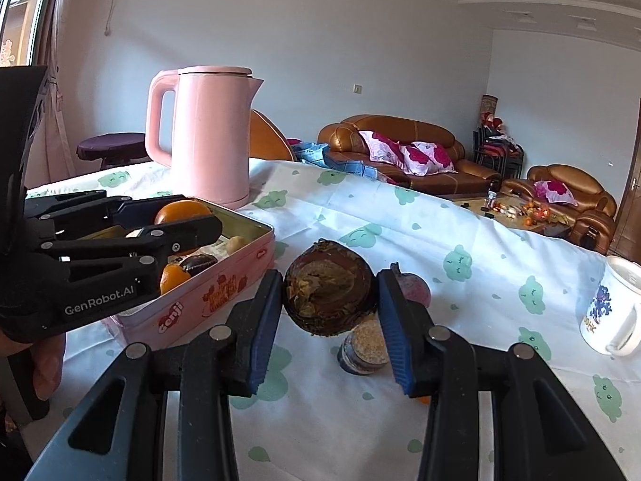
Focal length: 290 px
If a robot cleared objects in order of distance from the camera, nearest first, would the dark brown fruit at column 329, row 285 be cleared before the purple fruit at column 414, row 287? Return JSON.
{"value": "yes"}
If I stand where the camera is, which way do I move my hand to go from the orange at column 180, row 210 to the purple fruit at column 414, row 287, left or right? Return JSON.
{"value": "right"}
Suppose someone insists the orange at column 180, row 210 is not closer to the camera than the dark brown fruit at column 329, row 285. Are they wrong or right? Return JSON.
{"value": "right"}
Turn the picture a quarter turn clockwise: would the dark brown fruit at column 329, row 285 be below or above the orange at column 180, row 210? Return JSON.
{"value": "below"}
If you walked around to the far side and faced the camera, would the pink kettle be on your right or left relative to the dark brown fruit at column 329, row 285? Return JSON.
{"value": "right"}
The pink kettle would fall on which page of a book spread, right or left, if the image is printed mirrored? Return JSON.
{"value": "right"}
